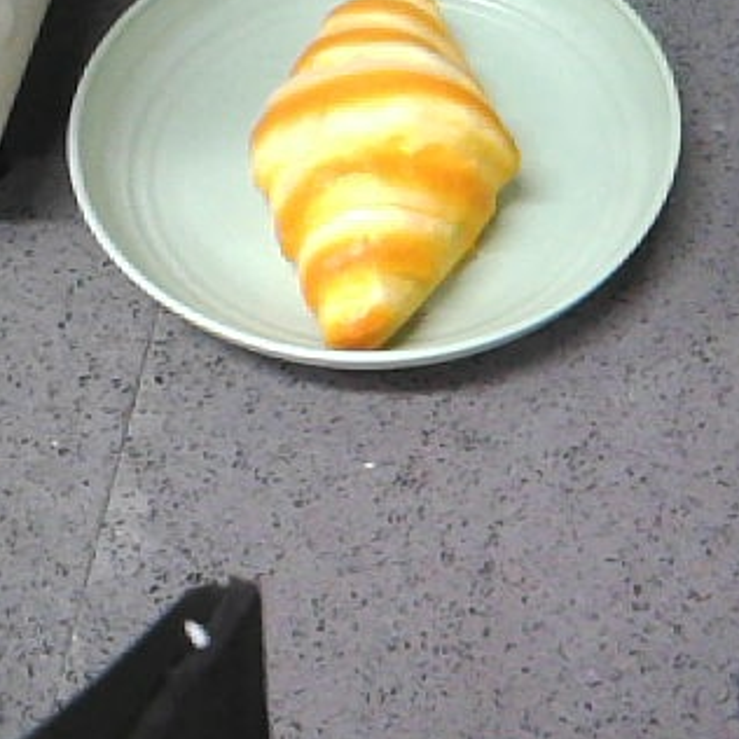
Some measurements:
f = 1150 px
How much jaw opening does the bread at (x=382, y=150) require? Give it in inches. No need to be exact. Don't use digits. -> three inches
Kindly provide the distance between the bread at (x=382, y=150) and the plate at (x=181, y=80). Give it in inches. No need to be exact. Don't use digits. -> four inches
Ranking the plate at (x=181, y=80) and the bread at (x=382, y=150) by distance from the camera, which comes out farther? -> the plate
